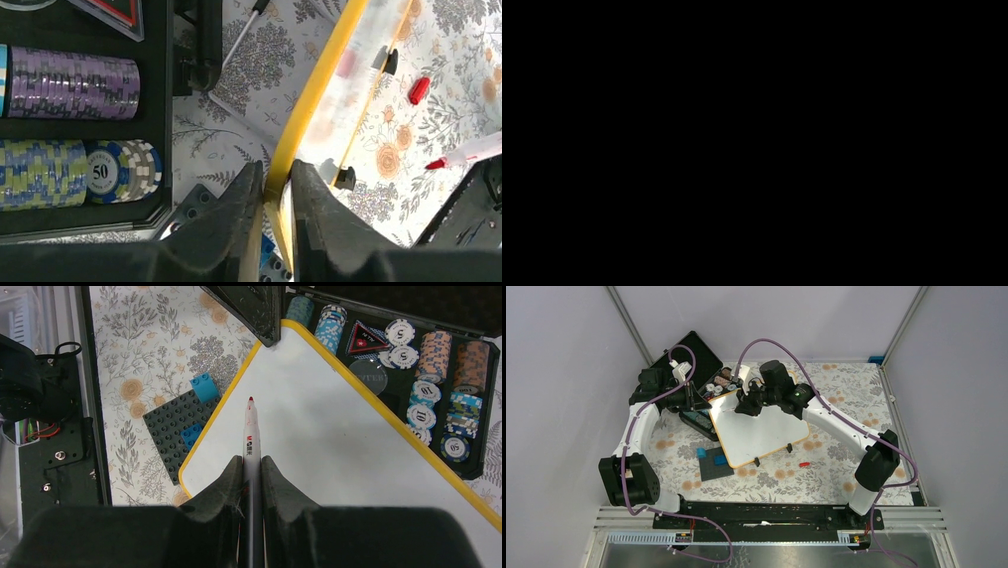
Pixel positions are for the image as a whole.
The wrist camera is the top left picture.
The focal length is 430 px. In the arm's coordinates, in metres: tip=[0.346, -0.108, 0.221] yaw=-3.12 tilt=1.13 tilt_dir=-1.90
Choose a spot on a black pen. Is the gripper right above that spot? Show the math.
Black pen: pixel (262, 0)
Spot straight below the gripper: (144, 175)
Offset right in the picture: about 0.118 m
Offset up in the picture: about 0.163 m
Picture right, in the arm's axes = (cos(yaw), sin(yaw)) = (cos(-3.12), sin(-3.12)) = (-1.000, -0.022)
Picture up, in the arm's axes = (-sin(yaw), cos(yaw)) = (0.022, -1.000)
Move = offset right * picture right + offset up * picture up = 0.118 * (-1.000, -0.022) + 0.163 * (0.022, -1.000) = (-0.114, -0.166) m
New position = tip + move = (0.346, -0.108) + (-0.114, -0.166) = (0.232, -0.274) m
Distance to move = sqrt((-0.114)^2 + (-0.166)^2) = 0.201 m
Lined up (within 0.02 m)? 0.201 >= 0.02, so no
